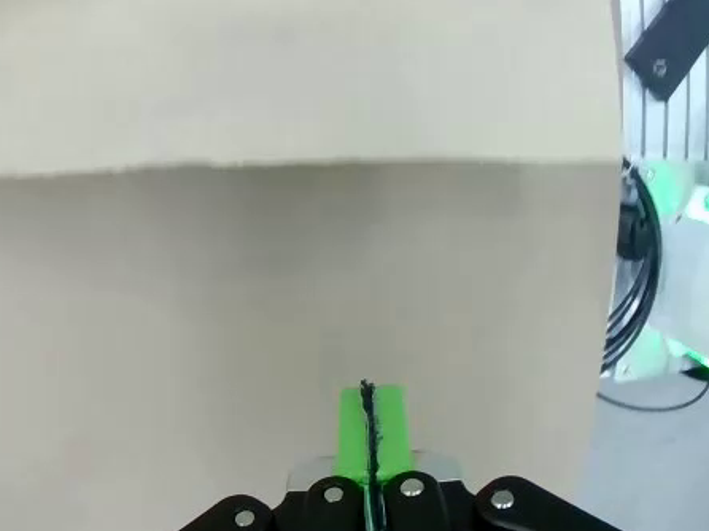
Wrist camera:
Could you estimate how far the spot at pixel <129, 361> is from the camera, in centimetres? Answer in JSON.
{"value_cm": 35.8}
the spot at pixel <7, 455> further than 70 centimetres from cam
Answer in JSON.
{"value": false}
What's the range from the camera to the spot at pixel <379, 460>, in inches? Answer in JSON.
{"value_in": 4.6}
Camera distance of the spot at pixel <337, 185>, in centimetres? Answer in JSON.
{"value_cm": 34.1}
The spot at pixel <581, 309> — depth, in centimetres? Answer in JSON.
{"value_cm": 39.1}
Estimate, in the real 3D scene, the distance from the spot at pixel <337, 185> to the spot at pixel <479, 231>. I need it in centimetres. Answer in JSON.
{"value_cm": 9.6}
